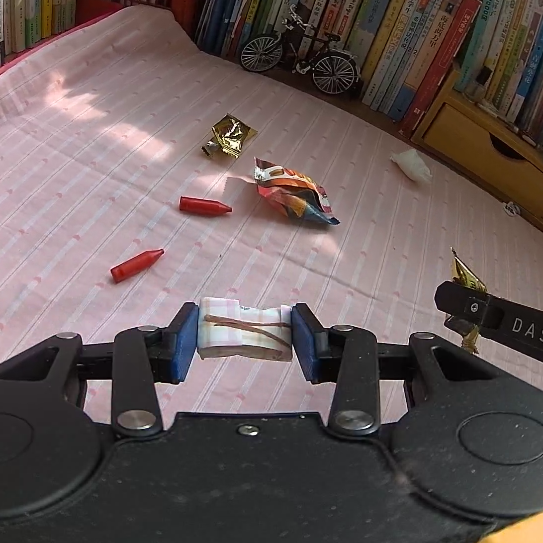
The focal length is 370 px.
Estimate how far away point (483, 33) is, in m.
0.384
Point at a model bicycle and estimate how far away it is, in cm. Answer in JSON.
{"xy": [300, 53], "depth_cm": 50.1}
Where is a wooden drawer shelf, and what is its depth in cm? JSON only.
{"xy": [494, 153], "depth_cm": 44.6}
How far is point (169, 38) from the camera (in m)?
0.481
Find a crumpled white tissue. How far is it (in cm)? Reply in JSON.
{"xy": [412, 164], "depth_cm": 42.4}
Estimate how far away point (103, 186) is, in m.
0.322
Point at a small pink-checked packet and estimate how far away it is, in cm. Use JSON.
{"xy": [244, 332], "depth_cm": 13.1}
